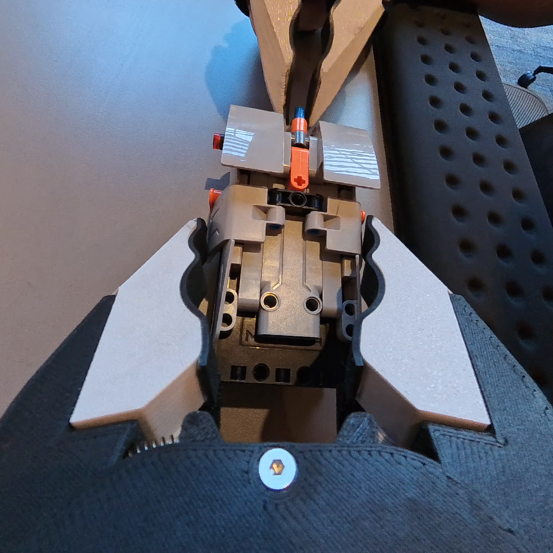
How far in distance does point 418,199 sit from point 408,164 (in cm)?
2.6

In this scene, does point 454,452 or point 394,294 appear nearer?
point 454,452

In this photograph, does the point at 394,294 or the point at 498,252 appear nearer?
the point at 394,294

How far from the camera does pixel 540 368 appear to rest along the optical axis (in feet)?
0.492

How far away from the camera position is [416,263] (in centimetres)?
10.1

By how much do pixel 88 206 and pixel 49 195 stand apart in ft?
0.062

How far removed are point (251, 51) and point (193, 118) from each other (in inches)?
3.05

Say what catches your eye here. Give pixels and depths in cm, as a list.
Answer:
- black perforated mat (481, 158): 19.1 cm
- orange connector (297, 166): 12.8 cm
- grey brick model (289, 263): 12.3 cm

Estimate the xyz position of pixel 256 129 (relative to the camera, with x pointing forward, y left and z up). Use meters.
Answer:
(0.129, 0.008, 0.063)

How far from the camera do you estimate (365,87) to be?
0.222 meters

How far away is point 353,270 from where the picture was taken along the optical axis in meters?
0.125

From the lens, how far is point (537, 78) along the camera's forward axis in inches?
58.64

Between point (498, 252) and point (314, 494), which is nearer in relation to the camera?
point (314, 494)

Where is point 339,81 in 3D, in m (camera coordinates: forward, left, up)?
(0.144, -0.031, 0.096)

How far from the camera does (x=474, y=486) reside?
53 mm

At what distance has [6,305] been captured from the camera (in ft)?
0.456

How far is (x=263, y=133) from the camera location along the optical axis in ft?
0.421

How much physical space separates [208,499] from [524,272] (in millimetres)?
189
